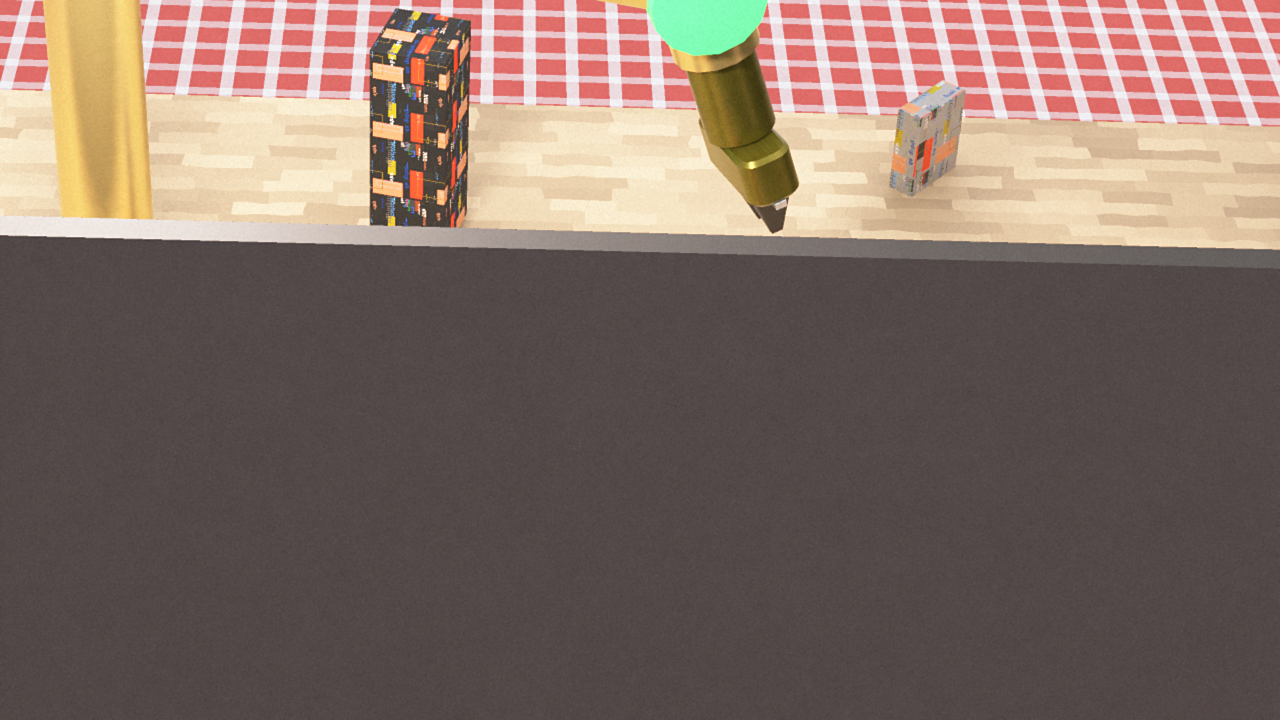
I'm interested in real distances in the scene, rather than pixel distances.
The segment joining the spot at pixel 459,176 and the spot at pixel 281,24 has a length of 5 ft.
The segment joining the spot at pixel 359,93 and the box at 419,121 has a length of 5 ft.
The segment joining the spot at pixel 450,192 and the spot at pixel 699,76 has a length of 1 ft.
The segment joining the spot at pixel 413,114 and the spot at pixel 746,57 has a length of 1 ft.
